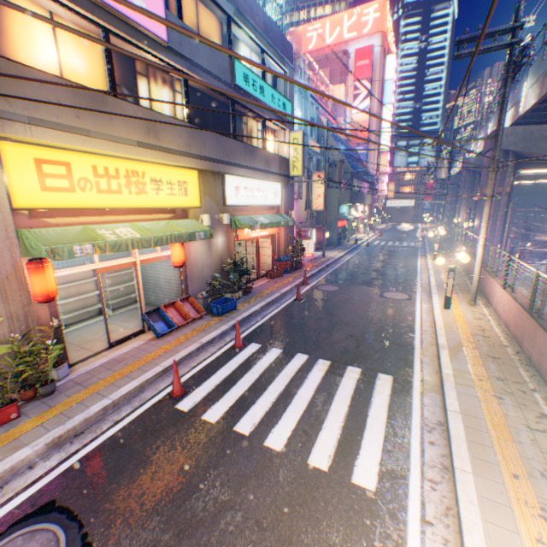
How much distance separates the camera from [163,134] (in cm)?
852

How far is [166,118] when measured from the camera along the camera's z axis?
855 cm

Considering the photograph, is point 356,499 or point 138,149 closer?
point 356,499

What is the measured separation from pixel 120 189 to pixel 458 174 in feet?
201

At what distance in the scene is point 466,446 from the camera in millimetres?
4531

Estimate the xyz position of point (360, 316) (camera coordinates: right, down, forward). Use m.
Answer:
(3.33, 1.66, 10.50)

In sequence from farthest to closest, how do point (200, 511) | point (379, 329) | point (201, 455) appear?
1. point (379, 329)
2. point (201, 455)
3. point (200, 511)

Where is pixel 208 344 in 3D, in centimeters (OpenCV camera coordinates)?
(-199, 218, 844)

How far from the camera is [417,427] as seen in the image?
5.20 meters

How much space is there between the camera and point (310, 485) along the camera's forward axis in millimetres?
4164

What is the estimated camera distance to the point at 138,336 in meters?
8.71

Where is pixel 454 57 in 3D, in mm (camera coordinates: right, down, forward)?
(6351, -7582, 9609)

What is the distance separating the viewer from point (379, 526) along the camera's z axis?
3605 millimetres

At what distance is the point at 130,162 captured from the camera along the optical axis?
7770 millimetres

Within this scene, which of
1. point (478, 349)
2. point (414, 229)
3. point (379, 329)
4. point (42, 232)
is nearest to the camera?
point (42, 232)

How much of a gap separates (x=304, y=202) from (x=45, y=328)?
69.6 feet

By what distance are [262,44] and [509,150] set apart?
19069 mm

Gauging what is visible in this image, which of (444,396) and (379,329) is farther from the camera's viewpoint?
(379,329)

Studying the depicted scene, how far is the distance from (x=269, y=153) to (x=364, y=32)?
42.4 meters

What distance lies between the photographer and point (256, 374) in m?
6.95

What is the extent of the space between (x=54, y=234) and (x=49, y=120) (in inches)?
97.0

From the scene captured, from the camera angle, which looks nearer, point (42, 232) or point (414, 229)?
point (42, 232)

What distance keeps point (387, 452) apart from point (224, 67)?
43.5 feet
